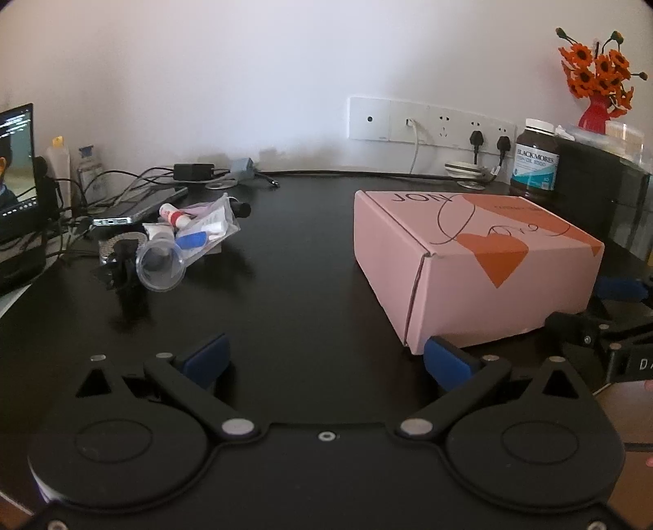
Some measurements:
The z-distance from the camera to point 526,278 is 15 centimetres.
The camera sees point 271,175 at a depth of 55 centimetres.
Taking depth into account, point 323,382 and point 545,256 are 14 centimetres apart.
The depth of point 508,191 is 55 centimetres.
Seen from the camera, point 323,382 lies at a depth of 14 centimetres.
The vector from point 526,278 to point 525,230 has a length of 4 centimetres.
